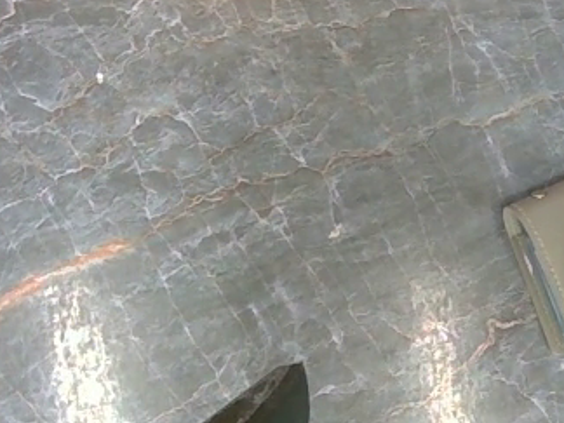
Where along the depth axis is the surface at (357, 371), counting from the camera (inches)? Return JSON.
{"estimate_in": 12.3}
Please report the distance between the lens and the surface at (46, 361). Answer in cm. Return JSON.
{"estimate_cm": 30.2}
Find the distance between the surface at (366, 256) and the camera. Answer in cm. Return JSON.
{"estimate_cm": 31.7}
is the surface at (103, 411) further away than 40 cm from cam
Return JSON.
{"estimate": false}
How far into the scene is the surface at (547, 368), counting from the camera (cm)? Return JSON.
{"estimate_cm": 32.0}
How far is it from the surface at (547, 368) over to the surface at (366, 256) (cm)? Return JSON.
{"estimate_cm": 9.7}
